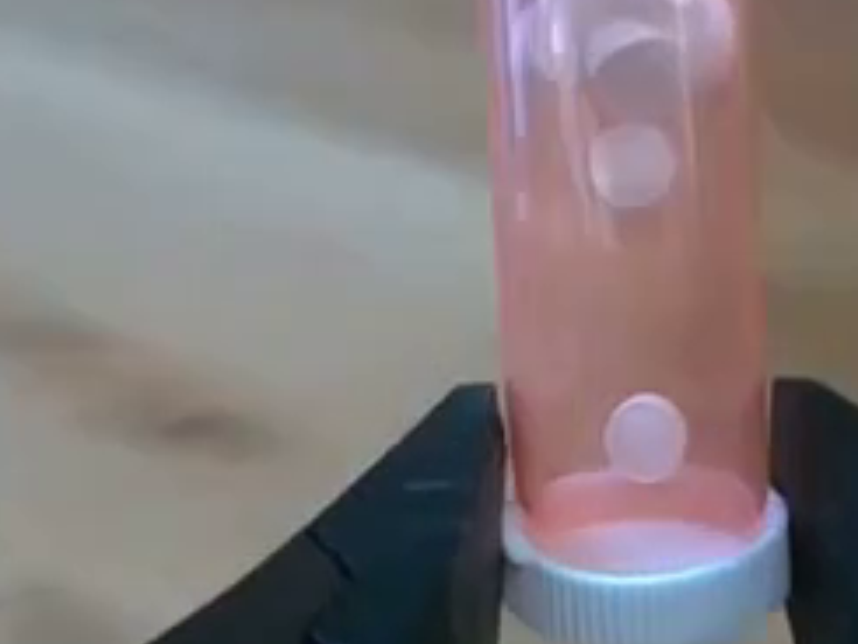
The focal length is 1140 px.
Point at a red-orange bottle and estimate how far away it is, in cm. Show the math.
Location: (628, 271)
Endpoints: (496, 255), (755, 243)
Apparent size = √((755 − 496)² + (255 − 243)²) = 259 px
Actual size ≈ 2.2 cm
Distance = focal length × actual size ÷ apparent size = 1140 × 2.2 ÷ 259 = 9.7 cm
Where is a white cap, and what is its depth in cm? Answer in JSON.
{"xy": [642, 593], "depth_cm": 8.6}
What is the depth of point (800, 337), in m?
0.14
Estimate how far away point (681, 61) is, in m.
0.09
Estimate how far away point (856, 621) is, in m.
0.08
